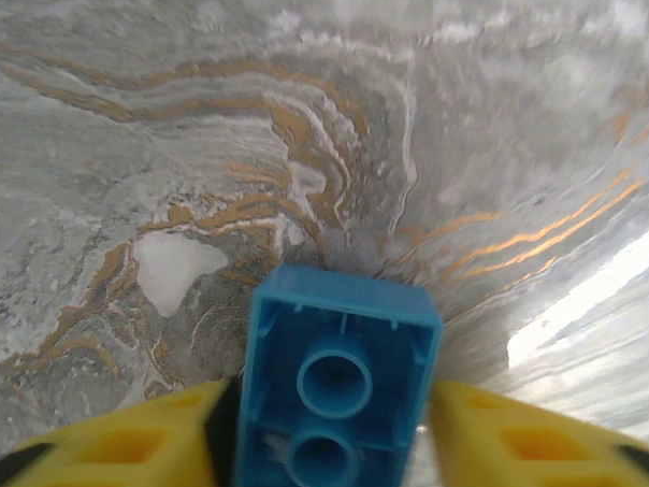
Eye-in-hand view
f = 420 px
In camera coordinates, the surface at (319, 119) has a depth of 8.7 centimeters.
In camera coordinates, the surface at (448, 302) has a depth of 9.2 centimeters.
In camera coordinates, the surface at (169, 360) has a depth of 10.0 centimeters.
In camera coordinates, the surface at (647, 47) has a depth of 7.9 centimeters.
In camera coordinates, the surface at (529, 258) has a depth of 8.8 centimeters.
In camera coordinates, the surface at (294, 152) has a depth of 8.9 centimeters.
